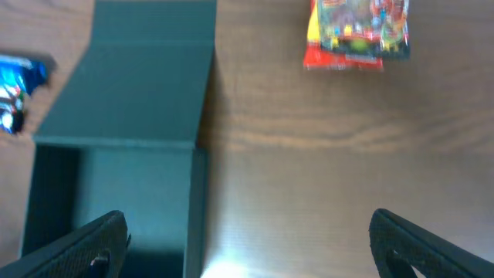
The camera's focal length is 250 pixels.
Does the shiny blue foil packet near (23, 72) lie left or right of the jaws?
left
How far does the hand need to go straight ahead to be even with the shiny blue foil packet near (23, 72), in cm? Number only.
28.4
